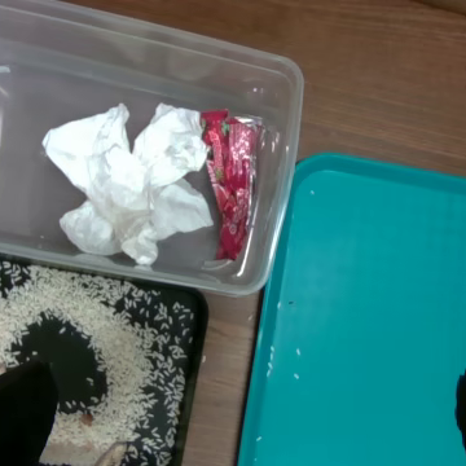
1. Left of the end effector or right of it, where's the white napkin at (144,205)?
left
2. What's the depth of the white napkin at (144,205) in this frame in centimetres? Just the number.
36.1
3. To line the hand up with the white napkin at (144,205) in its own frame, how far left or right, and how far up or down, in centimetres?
9.8 to the left, 6.4 down
